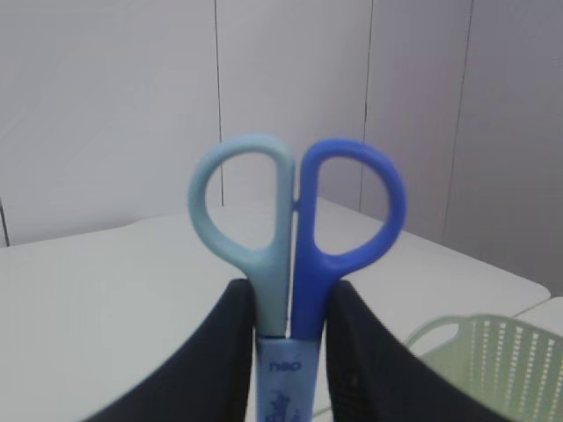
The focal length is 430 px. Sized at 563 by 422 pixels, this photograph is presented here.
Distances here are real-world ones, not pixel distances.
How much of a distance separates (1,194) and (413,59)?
3.058 ft

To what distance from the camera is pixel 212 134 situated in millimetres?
890

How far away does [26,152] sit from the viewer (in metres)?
0.732

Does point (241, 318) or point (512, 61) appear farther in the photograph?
point (512, 61)

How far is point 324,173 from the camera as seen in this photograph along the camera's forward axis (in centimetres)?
104.5

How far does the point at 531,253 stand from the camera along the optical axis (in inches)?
42.95

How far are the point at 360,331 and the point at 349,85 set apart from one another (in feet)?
3.230

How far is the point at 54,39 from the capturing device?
714 millimetres

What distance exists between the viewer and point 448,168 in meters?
1.252

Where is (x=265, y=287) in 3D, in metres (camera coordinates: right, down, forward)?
(-0.004, 0.024, 0.114)

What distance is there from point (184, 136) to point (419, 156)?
0.653 meters

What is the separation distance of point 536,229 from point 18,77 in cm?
114.1

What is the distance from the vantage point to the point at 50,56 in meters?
0.716

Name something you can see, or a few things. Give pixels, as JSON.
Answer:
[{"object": "blue scissors", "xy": [299, 219]}]

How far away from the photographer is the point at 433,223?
1.287 metres

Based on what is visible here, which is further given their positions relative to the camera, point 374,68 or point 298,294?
point 374,68

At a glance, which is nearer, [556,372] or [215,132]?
[556,372]

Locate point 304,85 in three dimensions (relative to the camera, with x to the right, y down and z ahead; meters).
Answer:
(0.051, -0.248, 0.963)
